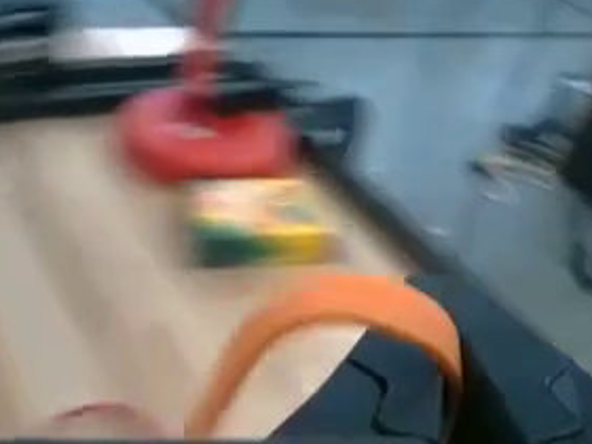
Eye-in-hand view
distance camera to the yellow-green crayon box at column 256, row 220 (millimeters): 496
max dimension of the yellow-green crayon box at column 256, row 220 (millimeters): 103
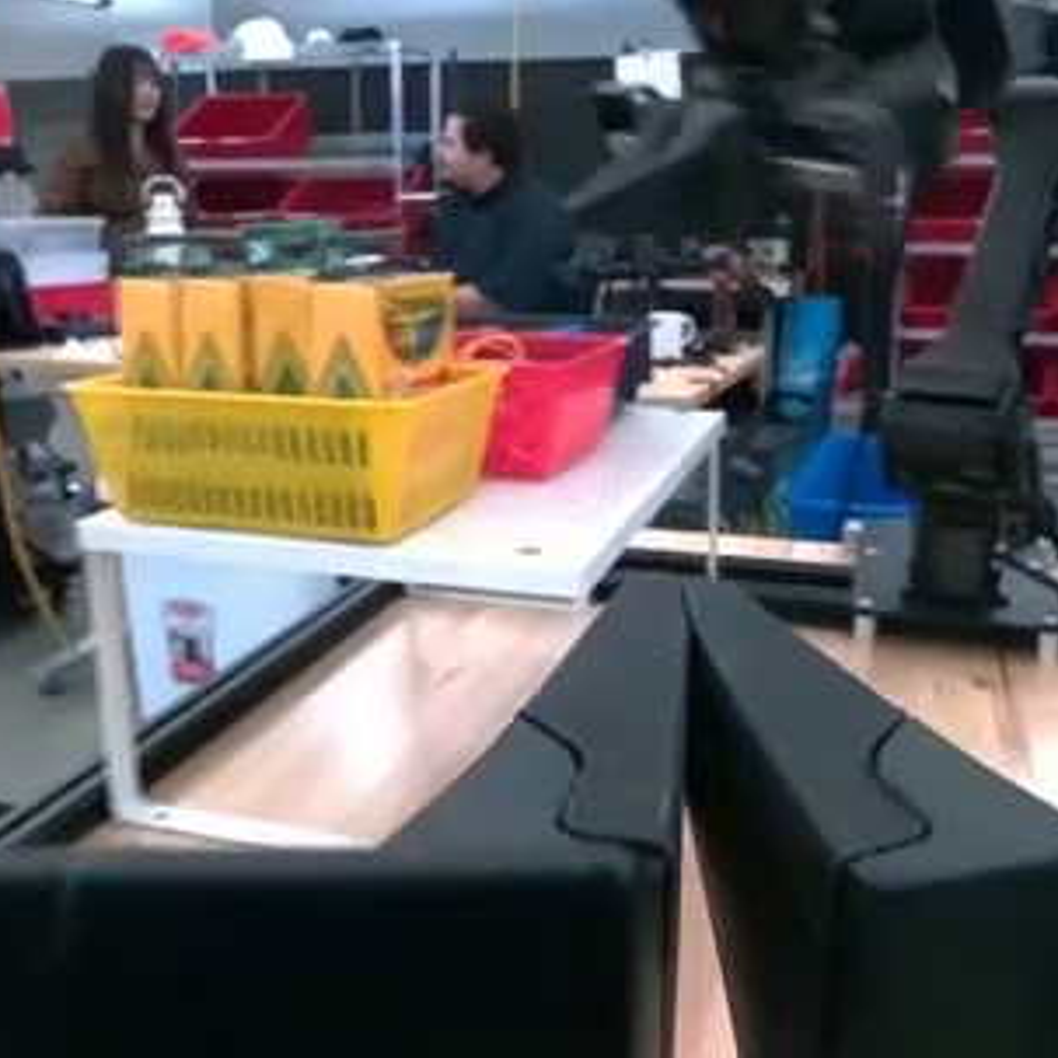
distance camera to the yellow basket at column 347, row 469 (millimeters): 417
